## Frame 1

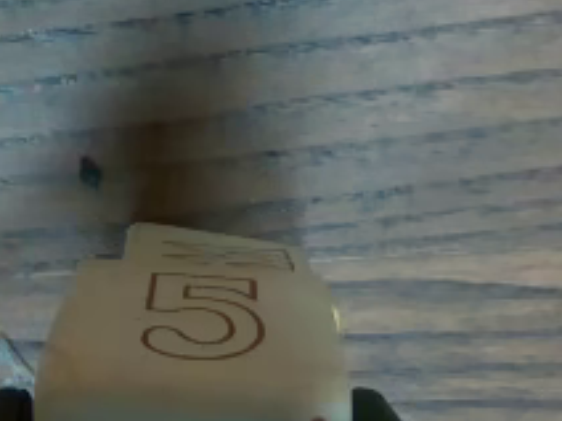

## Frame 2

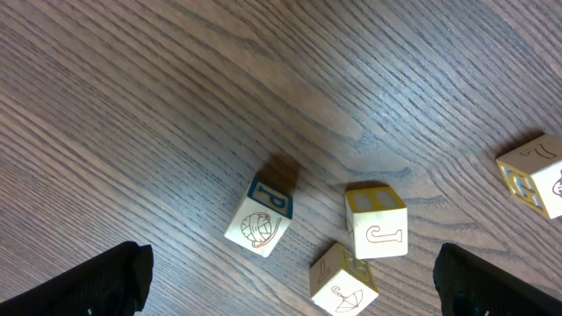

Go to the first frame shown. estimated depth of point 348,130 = 0.146 m
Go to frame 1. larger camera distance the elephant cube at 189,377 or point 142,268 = Point 142,268
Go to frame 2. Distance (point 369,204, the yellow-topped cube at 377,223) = 0.012 m
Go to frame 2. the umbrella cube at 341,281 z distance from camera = 0.172 m
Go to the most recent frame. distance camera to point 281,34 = 0.160 m
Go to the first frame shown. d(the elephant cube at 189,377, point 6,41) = 0.074 m
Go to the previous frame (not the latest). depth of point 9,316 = 0.145 m
